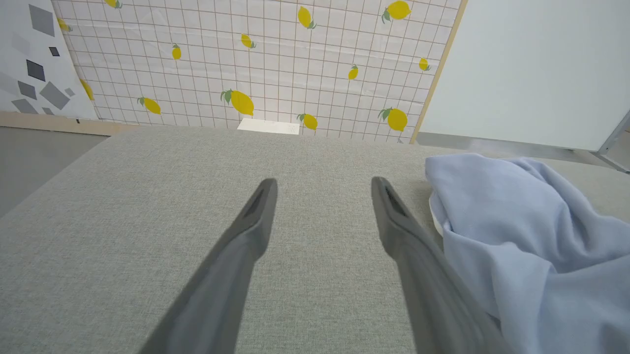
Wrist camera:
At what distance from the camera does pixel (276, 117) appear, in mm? Pixel (276, 117) sits about 933 mm away.
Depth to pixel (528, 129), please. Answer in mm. Depth: 1186 mm.
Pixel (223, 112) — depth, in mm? Looks like 923 mm.
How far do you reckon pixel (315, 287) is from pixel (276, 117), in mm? My estimate is 806 mm.
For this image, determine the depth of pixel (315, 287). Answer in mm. Close to 200 mm.
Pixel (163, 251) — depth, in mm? 210 mm from the camera.
